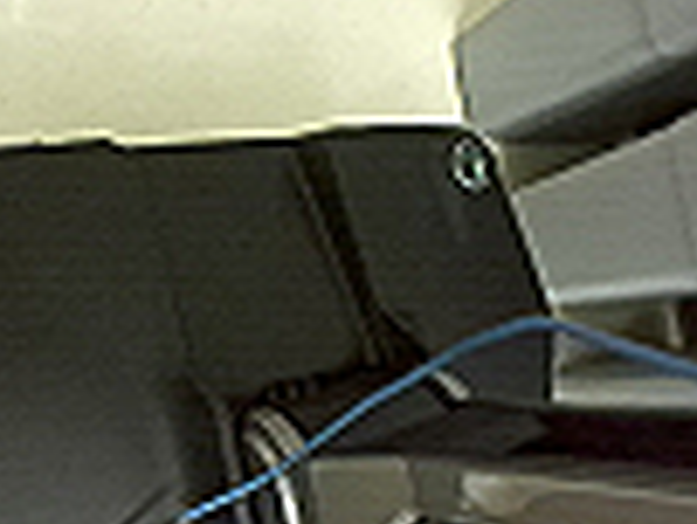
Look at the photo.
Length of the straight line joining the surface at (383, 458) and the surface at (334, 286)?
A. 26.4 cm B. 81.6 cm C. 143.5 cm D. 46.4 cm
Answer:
A
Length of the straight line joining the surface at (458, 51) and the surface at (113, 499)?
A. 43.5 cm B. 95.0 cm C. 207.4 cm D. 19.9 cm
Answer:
B
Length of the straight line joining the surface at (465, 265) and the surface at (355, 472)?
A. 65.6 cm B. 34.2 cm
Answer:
B
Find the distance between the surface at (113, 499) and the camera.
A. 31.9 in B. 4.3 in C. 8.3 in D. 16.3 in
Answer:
D
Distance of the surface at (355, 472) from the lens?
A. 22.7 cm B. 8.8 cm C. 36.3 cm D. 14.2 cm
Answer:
C
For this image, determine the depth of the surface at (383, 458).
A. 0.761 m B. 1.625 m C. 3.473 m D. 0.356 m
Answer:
D
